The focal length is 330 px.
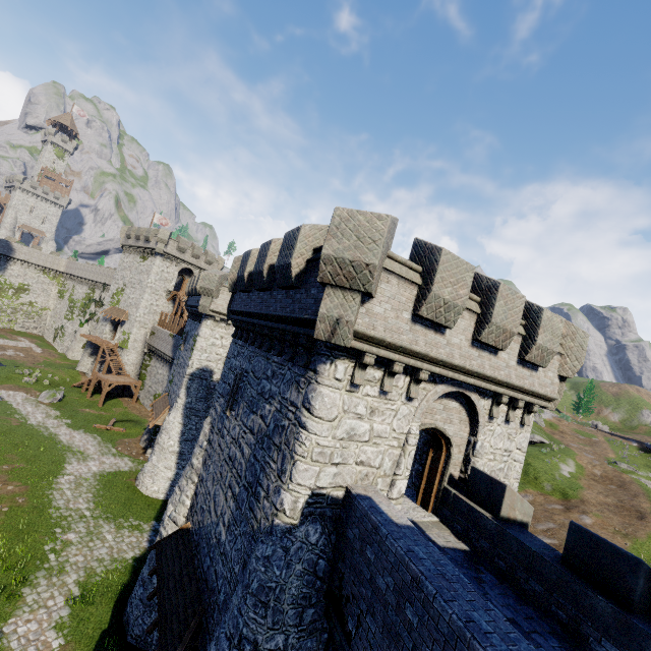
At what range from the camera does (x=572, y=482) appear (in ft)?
129

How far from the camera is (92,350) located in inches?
1902

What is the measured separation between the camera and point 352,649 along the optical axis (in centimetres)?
654

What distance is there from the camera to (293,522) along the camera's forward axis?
7895mm

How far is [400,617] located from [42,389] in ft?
158

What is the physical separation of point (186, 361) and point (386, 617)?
79.2ft

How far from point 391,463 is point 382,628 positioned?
3.75 metres

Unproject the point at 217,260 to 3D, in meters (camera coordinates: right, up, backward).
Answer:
(-17.64, 10.52, -53.00)

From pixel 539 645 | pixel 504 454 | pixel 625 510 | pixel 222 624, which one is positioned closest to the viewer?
pixel 539 645

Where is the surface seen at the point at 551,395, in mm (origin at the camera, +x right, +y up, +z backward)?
(8431, -2596, -12125)

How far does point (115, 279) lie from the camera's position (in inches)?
1949

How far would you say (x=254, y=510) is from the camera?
9.09 m

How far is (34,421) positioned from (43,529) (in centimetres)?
1692

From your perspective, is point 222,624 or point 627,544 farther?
point 627,544

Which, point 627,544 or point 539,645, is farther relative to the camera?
point 627,544

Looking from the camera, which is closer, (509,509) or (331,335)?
(331,335)

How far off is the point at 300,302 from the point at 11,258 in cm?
7487

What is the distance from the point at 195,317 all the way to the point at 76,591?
18911 millimetres

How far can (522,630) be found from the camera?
6.43 meters

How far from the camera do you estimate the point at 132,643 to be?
13.4 m

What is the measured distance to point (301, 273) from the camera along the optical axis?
31.1ft

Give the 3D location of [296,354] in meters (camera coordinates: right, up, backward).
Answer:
(-0.86, -0.86, -9.63)

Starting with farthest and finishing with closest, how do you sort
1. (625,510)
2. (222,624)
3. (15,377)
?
(15,377) → (625,510) → (222,624)
